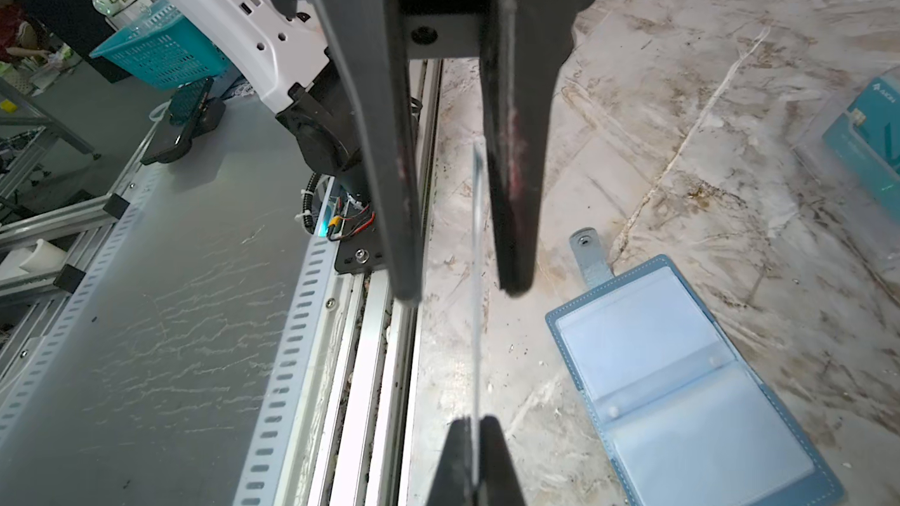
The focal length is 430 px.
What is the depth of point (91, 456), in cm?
40.1
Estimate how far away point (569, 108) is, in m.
0.462
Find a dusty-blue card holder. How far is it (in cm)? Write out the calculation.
Position in the image: (694, 414)
Edge pixels: (593, 423), (738, 352)
Apparent size = √((738 - 593)² + (423 - 352)²) = 161 px
Physical size ≈ 10.1 cm
Distance from the camera = focal length × physical size / apparent size = 430 × 10.1 / 161 = 27.0 cm
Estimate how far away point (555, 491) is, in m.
0.268
